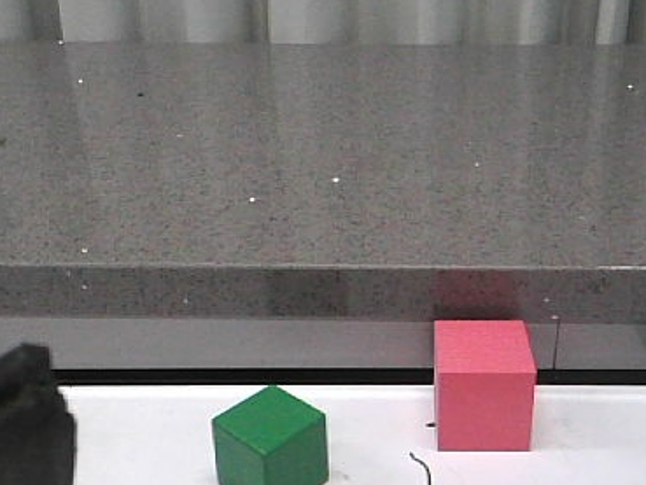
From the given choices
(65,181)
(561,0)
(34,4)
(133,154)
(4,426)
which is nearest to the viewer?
(4,426)

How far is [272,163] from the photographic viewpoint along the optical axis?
738 mm

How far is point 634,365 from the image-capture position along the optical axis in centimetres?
58.7

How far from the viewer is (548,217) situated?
0.619m

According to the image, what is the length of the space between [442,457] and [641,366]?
16.4cm

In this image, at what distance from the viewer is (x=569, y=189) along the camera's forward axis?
664mm

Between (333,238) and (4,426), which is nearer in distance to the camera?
(4,426)

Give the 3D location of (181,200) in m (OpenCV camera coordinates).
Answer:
(-0.109, -0.033, 0.672)

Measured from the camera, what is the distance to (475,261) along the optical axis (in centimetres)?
56.3

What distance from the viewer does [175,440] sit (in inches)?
22.09

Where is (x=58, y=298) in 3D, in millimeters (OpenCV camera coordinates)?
(-176, 37, 595)

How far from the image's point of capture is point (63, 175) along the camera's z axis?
0.724 meters

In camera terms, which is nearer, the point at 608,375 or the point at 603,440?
the point at 603,440

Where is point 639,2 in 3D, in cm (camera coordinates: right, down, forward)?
(41.0, -31.0, 108.3)

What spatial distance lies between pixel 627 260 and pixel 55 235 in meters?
0.395

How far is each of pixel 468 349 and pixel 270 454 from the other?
0.141m

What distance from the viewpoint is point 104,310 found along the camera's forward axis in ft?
1.960

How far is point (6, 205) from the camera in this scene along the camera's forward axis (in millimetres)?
672

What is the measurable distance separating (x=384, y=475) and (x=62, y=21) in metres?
0.857

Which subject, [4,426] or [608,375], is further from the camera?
[608,375]

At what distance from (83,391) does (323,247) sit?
7.62 inches

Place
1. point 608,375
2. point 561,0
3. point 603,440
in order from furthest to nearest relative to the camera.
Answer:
point 561,0 → point 608,375 → point 603,440

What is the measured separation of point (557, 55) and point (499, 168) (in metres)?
0.397
